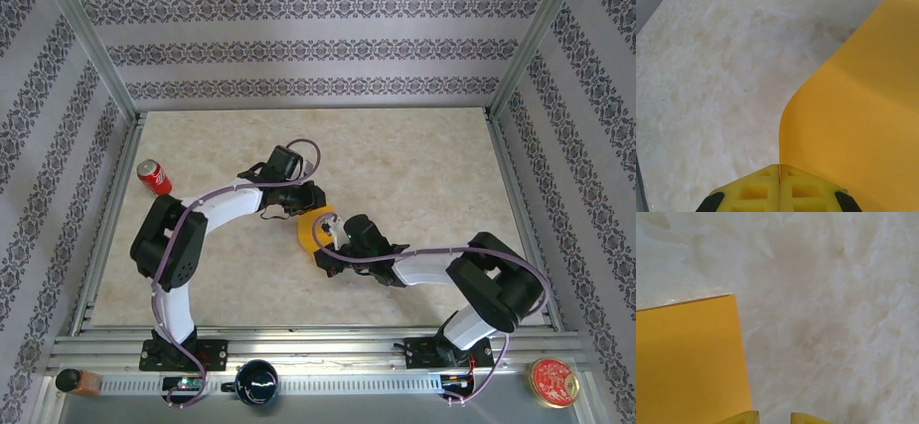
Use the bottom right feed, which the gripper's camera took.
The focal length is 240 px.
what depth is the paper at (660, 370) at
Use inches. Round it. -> 5 in
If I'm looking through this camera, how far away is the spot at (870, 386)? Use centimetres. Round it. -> 29 cm
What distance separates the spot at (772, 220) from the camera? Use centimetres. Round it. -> 17 cm
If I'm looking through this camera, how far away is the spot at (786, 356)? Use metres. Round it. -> 0.19 m
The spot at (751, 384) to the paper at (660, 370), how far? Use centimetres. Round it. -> 7 cm
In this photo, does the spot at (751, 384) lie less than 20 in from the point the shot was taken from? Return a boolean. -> true
